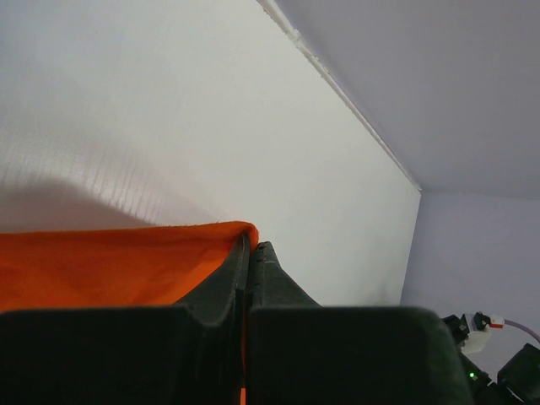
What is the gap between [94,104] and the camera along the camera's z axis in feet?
0.617

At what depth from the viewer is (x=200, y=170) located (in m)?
0.252

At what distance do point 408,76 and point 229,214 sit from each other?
0.256m

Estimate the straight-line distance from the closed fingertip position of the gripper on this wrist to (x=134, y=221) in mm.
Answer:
107

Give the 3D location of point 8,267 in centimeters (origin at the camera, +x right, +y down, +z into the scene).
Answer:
(-12.8, 2.9, 15.8)

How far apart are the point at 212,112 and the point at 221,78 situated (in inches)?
1.13

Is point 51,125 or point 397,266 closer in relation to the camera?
point 51,125

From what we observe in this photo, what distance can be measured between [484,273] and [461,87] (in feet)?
1.530

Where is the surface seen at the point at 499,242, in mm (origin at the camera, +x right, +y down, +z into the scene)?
(462, 73, 665)

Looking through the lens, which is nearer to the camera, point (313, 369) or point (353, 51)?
point (313, 369)

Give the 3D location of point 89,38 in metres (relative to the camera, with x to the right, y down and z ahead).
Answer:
(-0.102, -0.094, 0.182)

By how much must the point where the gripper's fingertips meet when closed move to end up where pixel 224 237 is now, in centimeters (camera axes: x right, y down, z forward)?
(-1.6, -0.4, 0.7)

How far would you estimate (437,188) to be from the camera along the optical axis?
71.5 cm

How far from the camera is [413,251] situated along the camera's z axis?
73.5cm

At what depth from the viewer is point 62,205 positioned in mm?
181

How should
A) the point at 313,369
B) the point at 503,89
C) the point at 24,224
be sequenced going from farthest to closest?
1. the point at 503,89
2. the point at 24,224
3. the point at 313,369

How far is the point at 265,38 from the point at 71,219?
21.6 centimetres

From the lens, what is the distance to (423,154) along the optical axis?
56.5 cm

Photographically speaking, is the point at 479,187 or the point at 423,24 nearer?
the point at 423,24

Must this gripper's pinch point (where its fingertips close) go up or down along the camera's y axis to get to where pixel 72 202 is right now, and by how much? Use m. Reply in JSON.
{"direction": "up", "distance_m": 0.021}

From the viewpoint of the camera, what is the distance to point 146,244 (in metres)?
0.187

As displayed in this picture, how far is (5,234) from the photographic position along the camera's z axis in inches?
6.22

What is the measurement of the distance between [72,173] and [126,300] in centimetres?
7.9

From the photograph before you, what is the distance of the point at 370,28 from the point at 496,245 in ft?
1.861

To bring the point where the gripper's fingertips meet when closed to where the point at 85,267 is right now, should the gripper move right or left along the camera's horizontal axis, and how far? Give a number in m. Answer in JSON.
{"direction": "left", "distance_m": 0.095}

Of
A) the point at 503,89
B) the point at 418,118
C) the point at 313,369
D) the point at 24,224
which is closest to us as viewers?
the point at 313,369

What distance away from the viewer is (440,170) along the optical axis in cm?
61.0
